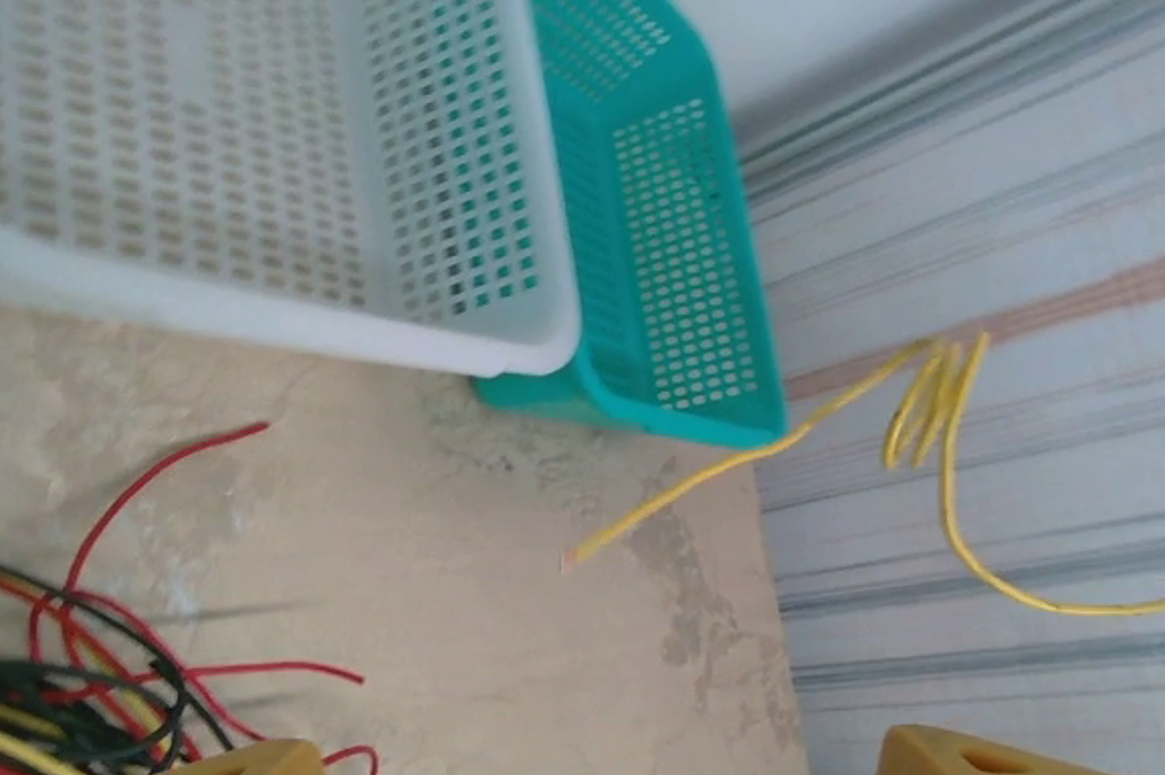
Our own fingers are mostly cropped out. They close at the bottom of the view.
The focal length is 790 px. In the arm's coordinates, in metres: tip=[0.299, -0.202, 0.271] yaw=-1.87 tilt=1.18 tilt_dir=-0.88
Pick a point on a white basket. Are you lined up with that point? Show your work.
White basket: at (255, 180)
Spot straight below the gripper: left of the picture
Gap right in the picture ≈ 0.049 m
Gap up in the picture ≈ 0.277 m
Picture right, in the arm's axes = (cos(yaw), sin(yaw)) = (cos(-1.87), sin(-1.87)) = (-0.295, -0.956)
Picture up, in the arm's axes = (-sin(yaw), cos(yaw)) = (0.956, -0.295)
Move = gap right × picture right + gap up × picture up = 0.049 × (-0.295, -0.956) + 0.277 × (0.956, -0.295) = (0.250, -0.129) m
New position = tip + move = (0.299, -0.202) + (0.250, -0.129) = (0.549, -0.331) m
Length of the move = √(0.250² + (-0.129)²) = 0.281 m
Lined up (within 0.02 m)? 0.281 ≥ 0.02, so no
